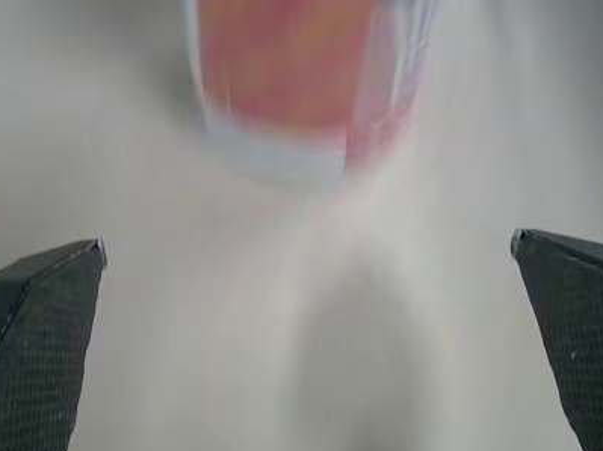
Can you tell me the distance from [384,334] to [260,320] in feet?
0.088

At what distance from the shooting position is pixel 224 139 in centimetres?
15.4

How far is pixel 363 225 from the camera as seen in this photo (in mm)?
147

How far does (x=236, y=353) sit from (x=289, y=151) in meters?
0.053

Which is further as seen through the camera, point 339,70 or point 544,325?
point 339,70

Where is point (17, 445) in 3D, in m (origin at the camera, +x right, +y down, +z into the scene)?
(-0.032, 0.025, 0.067)

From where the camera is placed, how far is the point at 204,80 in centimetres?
14.1

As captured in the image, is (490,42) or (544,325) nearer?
(544,325)

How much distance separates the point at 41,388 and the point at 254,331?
6.0 centimetres

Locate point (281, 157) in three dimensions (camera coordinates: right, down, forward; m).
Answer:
(-0.005, -0.018, 0.153)

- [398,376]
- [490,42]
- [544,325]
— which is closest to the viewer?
[544,325]

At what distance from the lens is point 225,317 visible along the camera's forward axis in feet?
0.426

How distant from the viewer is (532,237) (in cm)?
9.7

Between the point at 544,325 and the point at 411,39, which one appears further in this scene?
the point at 411,39

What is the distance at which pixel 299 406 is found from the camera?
0.395 feet

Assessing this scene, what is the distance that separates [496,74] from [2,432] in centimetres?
16.0

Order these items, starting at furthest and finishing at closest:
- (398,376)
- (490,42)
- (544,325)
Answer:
(490,42), (398,376), (544,325)

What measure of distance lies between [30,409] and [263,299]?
0.068 m

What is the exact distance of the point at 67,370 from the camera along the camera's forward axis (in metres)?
0.083

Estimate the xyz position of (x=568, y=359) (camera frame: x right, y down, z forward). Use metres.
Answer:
(0.038, 0.019, 0.087)

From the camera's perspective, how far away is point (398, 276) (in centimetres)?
13.9

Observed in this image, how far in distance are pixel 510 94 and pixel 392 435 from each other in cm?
10.5

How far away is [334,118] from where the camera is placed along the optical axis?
143 mm
